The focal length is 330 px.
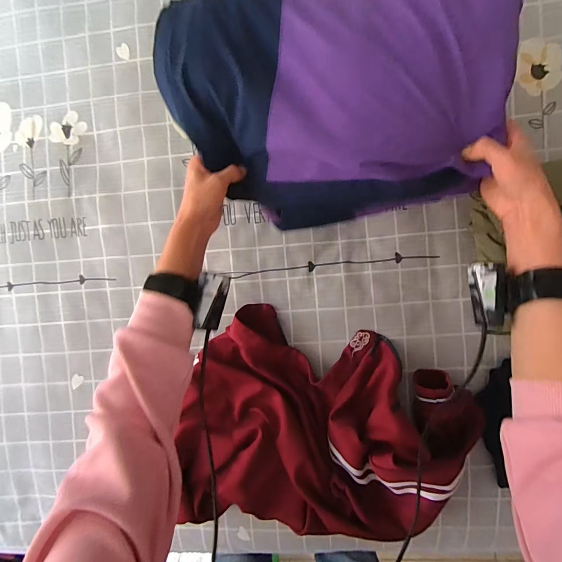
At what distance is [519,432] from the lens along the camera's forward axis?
31.5 cm

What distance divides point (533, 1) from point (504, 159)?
0.379 m

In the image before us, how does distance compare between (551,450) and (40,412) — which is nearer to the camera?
(551,450)

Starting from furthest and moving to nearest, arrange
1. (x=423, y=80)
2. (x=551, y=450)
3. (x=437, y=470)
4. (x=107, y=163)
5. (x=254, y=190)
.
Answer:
1. (x=107, y=163)
2. (x=437, y=470)
3. (x=254, y=190)
4. (x=423, y=80)
5. (x=551, y=450)

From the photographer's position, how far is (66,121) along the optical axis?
24.30 inches

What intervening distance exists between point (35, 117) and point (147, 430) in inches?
25.12

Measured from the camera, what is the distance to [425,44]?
0.339 m

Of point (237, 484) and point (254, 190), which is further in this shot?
point (237, 484)

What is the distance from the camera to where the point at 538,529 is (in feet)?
0.843

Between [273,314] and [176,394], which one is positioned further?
[273,314]

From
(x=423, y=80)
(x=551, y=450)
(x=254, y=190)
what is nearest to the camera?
(x=551, y=450)

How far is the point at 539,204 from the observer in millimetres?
358

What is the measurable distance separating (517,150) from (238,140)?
0.324 m

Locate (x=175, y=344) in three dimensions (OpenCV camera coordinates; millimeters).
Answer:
(-119, 72, 378)

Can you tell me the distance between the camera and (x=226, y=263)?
0.594 m

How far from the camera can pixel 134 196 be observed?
60.6 cm

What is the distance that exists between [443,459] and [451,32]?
1.865ft

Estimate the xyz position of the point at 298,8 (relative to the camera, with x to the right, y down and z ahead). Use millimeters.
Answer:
(19, -288, 354)

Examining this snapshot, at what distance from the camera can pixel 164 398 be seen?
1.159 feet

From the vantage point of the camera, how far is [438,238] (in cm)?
55.9

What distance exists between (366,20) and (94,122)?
511 mm

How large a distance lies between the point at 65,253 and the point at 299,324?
1.523ft

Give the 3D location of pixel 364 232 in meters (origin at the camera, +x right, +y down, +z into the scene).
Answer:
(0.145, -0.084, 0.581)
